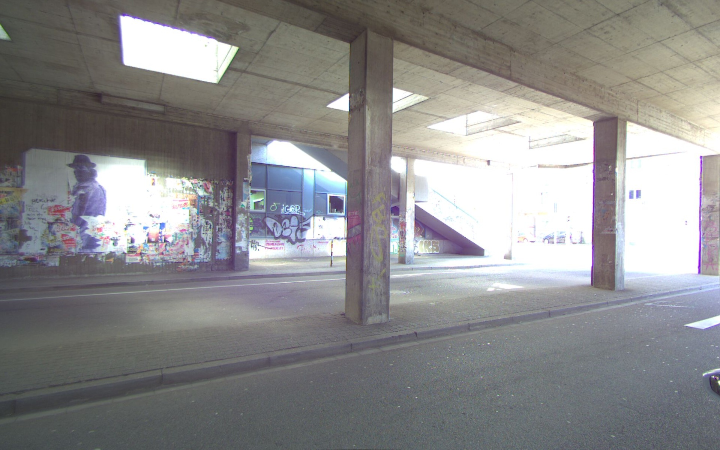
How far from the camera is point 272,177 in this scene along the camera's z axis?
16640 millimetres

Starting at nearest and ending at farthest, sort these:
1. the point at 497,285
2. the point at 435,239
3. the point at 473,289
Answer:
the point at 473,289 → the point at 497,285 → the point at 435,239

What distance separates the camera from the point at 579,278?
11197 millimetres

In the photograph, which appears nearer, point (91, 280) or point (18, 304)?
point (18, 304)

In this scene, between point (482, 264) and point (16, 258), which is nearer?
point (16, 258)

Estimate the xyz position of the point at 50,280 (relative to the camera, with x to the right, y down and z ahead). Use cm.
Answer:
(-782, 127, 926)

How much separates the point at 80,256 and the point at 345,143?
9147 mm

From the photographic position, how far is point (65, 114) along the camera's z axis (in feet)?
32.9

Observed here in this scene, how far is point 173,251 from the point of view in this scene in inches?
451

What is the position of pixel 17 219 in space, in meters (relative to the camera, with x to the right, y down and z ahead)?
(-8.95, -0.21, 9.56)

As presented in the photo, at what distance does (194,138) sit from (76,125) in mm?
2975

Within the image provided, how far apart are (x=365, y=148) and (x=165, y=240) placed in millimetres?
8756

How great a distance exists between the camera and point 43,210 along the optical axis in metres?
9.82

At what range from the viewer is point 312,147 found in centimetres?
1511

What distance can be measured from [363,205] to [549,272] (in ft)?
33.1

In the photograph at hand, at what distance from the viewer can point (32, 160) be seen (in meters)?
9.70

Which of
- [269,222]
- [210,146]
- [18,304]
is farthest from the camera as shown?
[269,222]

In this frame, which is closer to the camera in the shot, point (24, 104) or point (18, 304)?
point (18, 304)

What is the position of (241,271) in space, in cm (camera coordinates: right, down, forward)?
(-376, 130, 1145)

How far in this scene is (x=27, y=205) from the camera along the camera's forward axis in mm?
9665

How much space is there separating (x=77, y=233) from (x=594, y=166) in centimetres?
1383

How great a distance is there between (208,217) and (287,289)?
482cm

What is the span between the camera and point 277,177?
55.0ft
